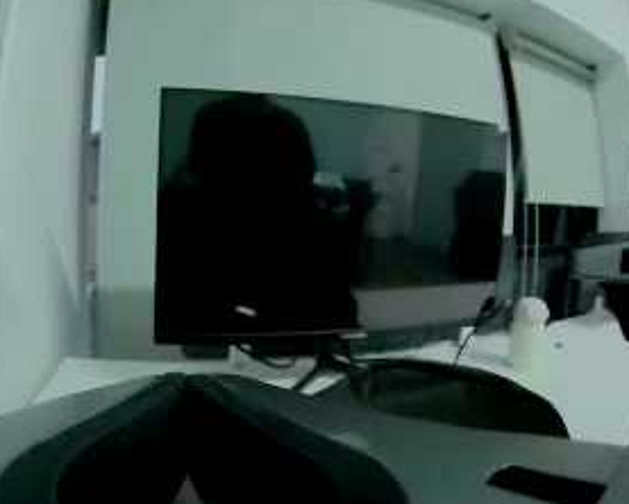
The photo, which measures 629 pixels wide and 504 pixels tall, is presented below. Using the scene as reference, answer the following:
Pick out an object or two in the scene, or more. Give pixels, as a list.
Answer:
- backpack [475,405]

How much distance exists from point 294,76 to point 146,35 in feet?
1.269

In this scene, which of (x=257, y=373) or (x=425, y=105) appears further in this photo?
(x=425, y=105)

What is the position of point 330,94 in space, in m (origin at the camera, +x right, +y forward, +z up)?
(0.059, 0.862, 0.401)

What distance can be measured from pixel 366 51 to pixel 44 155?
2.832 ft

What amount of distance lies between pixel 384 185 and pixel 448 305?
0.254 m

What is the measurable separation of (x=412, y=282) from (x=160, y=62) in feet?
2.337

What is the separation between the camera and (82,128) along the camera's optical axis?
2.170ft

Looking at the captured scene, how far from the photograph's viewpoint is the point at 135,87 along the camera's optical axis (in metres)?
0.658

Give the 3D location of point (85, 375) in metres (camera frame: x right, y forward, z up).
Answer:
(-0.377, 0.495, -0.234)

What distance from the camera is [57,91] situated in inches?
18.66

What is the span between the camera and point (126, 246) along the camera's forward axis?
686 mm

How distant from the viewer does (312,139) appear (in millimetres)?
482

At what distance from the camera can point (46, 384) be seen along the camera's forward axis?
43.4 cm

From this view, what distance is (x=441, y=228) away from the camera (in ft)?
1.974

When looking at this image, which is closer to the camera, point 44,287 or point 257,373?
point 44,287

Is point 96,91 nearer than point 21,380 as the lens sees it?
No

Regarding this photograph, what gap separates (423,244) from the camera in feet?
1.942
